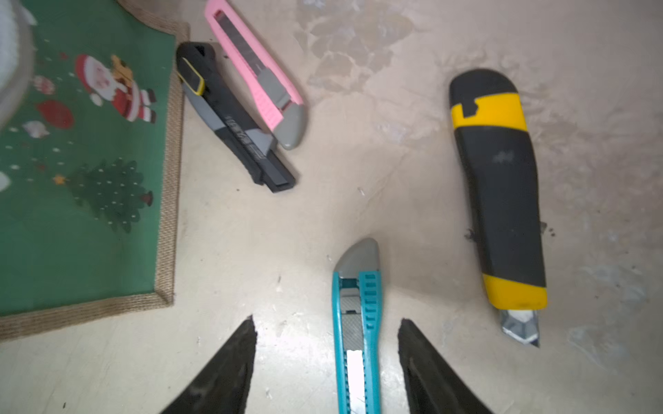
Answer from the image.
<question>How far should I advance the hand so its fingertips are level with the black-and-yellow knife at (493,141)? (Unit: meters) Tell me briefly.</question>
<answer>Looks like 0.082 metres.</answer>
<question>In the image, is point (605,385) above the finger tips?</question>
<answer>No.</answer>
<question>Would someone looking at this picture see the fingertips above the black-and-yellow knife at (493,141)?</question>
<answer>No.</answer>
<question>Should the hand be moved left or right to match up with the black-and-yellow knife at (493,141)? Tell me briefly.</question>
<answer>My answer: right.</answer>
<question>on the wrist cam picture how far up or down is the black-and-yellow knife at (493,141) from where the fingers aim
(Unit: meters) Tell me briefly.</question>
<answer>About 0.057 metres up.</answer>
